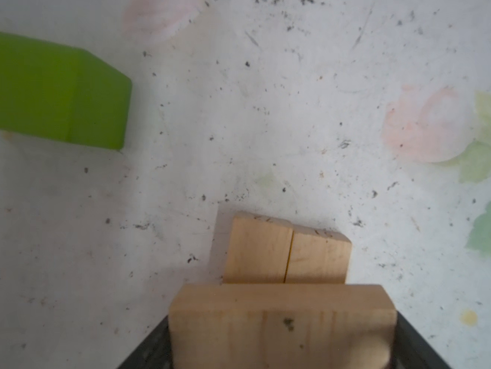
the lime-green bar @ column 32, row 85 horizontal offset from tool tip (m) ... left 0.08
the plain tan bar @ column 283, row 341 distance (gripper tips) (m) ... 0.01
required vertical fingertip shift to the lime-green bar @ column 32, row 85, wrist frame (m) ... up 0.08
